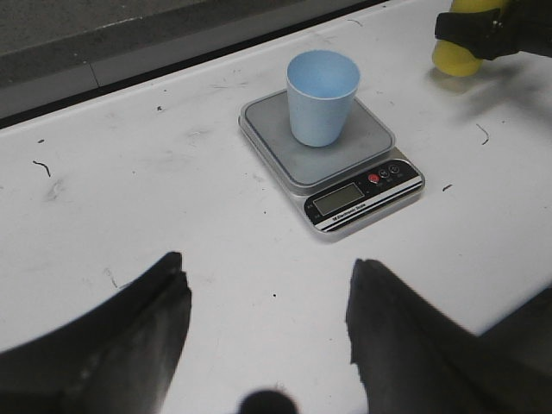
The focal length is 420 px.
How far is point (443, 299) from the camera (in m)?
0.410
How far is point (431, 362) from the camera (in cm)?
7.8
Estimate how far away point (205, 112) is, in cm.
56.1
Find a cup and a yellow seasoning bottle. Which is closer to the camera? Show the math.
Cup: at (323, 77), depth ≈ 46.2 cm
Yellow seasoning bottle: at (453, 59), depth ≈ 55.4 cm
Comparison: 46.2 < 55.4
Closer to the camera: cup
